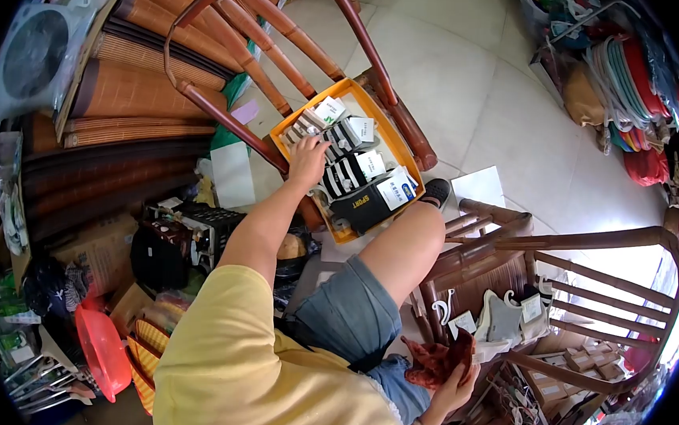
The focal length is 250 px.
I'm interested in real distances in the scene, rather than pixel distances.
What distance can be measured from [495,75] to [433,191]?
0.609 meters

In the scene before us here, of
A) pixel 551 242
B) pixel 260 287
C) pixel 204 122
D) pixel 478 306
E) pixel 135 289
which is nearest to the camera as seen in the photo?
pixel 260 287

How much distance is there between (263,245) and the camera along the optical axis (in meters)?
0.332

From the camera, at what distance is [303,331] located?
446mm

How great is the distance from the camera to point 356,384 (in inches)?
9.85

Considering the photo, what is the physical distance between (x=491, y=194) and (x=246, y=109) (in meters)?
1.113

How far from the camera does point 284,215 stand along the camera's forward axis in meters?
0.413

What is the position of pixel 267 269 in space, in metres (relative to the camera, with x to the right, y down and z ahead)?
(-0.096, 0.077, 0.311)

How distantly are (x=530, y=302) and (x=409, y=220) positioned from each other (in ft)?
1.280

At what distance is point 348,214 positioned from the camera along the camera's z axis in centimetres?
56.6

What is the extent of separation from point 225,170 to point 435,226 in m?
0.919

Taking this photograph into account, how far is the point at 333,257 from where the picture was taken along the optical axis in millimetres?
1030

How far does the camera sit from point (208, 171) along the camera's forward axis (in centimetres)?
101.6

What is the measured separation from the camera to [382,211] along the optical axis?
56.0 cm

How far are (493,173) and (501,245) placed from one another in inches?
21.06

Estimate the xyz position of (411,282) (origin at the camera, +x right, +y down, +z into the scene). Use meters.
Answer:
(0.142, 0.138, 0.454)

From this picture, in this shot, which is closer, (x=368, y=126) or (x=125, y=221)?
(x=368, y=126)

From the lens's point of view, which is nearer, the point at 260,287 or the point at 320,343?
the point at 260,287

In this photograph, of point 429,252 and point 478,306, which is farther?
point 478,306

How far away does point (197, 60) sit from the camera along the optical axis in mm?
722

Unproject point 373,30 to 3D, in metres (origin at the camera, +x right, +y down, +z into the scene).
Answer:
(0.155, -0.814, 0.863)

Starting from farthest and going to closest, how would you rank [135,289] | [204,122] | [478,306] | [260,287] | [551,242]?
[204,122], [135,289], [478,306], [551,242], [260,287]

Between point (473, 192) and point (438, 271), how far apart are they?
51.2 centimetres
